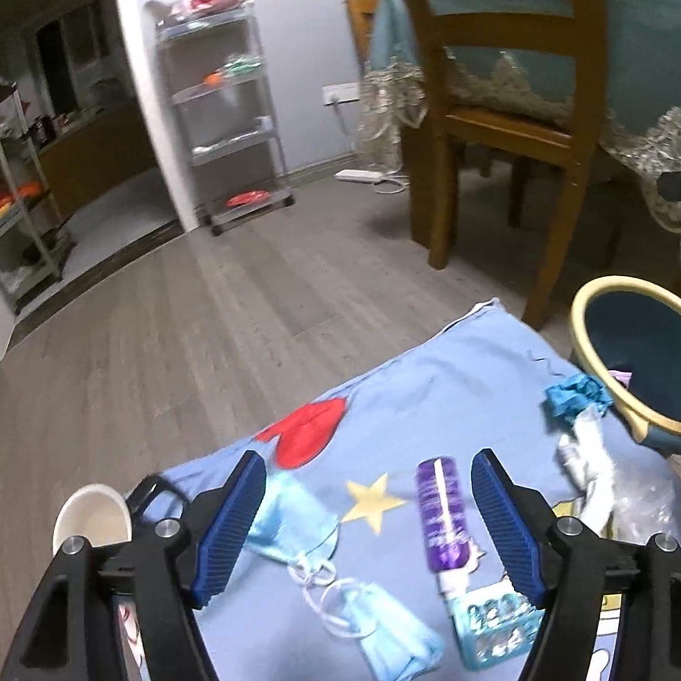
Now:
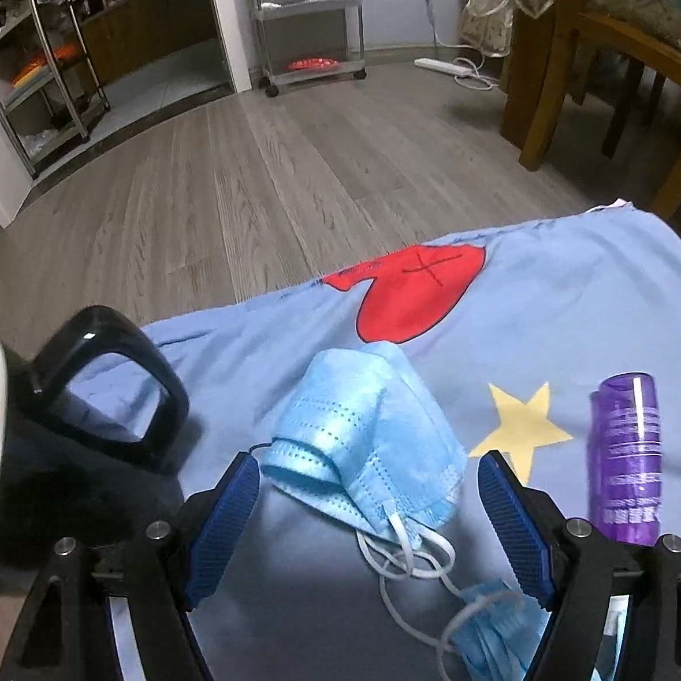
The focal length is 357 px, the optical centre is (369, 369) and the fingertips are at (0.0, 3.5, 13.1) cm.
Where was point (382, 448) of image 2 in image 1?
[285, 520]
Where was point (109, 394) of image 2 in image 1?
[152, 510]
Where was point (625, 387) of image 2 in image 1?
[429, 467]
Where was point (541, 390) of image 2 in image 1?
[380, 479]
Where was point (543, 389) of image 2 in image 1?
[382, 478]
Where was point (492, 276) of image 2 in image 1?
[353, 415]
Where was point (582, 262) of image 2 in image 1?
[419, 386]
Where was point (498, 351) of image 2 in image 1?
[357, 461]
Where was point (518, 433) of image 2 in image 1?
[370, 504]
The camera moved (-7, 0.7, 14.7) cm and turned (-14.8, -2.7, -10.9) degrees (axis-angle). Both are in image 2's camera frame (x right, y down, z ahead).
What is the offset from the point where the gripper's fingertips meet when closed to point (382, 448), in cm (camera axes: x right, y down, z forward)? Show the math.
Match in image 1: (285, 520)
Lens distortion: too large to triangulate
Estimated depth: about 12.6 cm
Right of the camera = (x - centre x) * depth / focal length = (382 - 369) * 12.6 / 357 = 0.5 cm
Down from the camera = (y - centre y) * depth / focal length = (448 - 369) * 12.6 / 357 = 2.8 cm
From the fingertips = (right, down, depth) - fingertips = (0.5, 2.8, 12.6) - (0.0, 3.5, 13.1) = (0.5, -0.7, -0.5) cm
Between the fingers? yes
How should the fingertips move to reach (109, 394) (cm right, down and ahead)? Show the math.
Match in image 1: (152, 510)
Lens distortion: too large to triangulate
Estimated depth: about 15.3 cm
Right of the camera: about -13.9 cm
Down from the camera: about 1.3 cm
From the fingertips = (right, down, depth) - fingertips = (-13.9, 1.3, 15.3) - (0.0, 3.5, 13.1) = (-13.9, -2.2, 2.2) cm
Between the fingers? no
